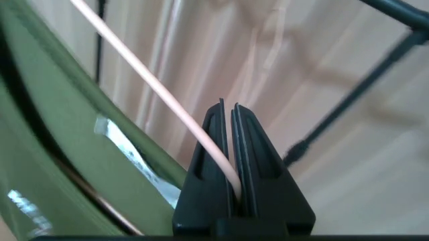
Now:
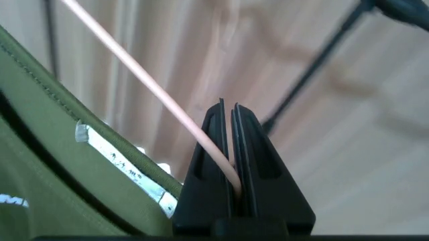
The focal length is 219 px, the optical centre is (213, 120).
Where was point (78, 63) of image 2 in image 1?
[117, 72]
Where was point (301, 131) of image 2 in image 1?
[332, 156]
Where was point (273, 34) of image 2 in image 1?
[310, 57]
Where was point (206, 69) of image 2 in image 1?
[239, 86]
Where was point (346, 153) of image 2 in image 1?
[381, 184]
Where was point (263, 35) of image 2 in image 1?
[300, 57]
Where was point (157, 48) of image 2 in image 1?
[192, 63]
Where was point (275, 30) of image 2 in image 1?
[312, 53]
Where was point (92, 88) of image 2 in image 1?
[127, 96]
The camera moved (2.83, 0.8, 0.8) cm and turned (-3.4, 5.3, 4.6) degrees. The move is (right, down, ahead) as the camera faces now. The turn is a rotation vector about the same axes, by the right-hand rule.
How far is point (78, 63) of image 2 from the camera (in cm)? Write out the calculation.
Match in image 1: (117, 72)
Lens distortion: small
With the camera's turn undone = (117, 72) rotated by (3.4, -5.3, -4.6) degrees = (86, 65)
Shift in x = 86 − 78 = 8 px, too small to triangulate
Estimated depth ≈ 91.8 cm
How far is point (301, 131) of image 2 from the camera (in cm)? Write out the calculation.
Match in image 1: (332, 156)
Lens distortion: small
With the camera's turn undone = (332, 156) rotated by (3.4, -5.3, -4.6) degrees = (308, 133)
Shift in x = 308 − 301 = 7 px, too small to triangulate
Estimated depth ≈ 67.1 cm
